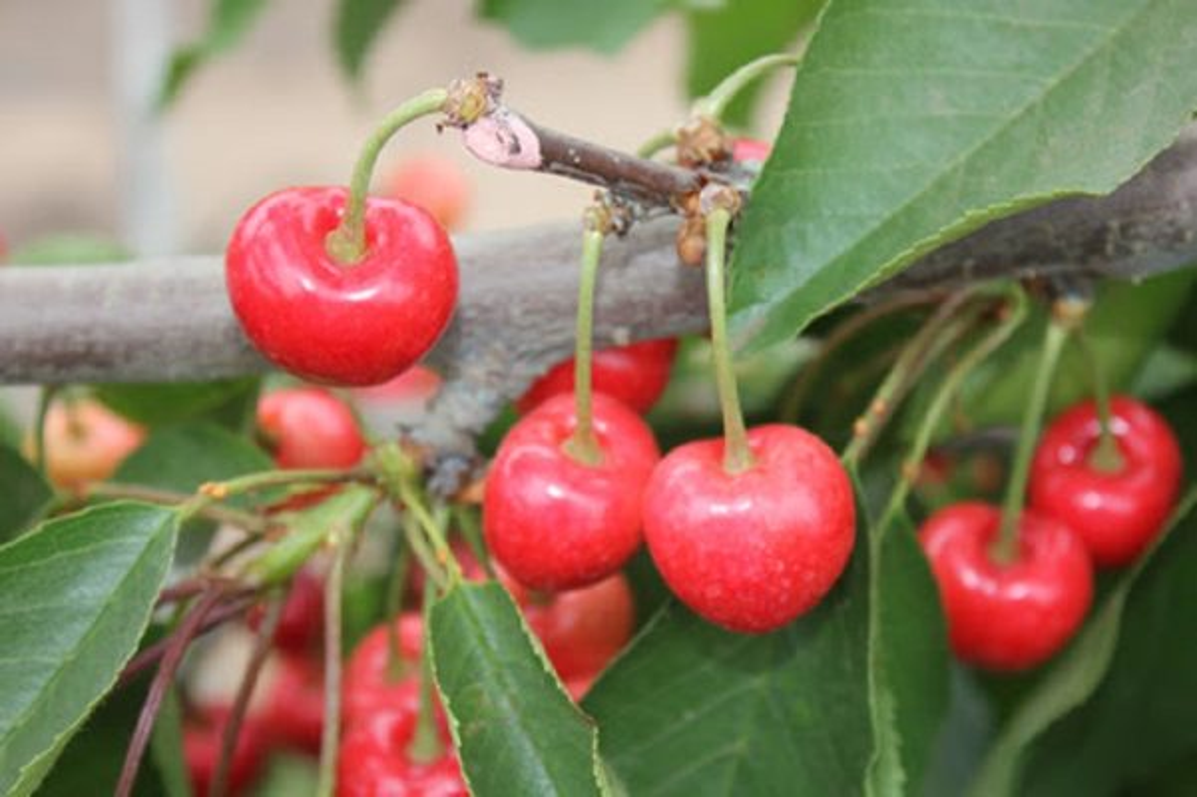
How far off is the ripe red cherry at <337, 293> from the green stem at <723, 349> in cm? Approximately 4.2 cm
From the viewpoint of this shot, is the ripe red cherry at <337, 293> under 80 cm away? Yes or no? Yes
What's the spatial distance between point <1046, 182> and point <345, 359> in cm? Approximately 7.7 cm
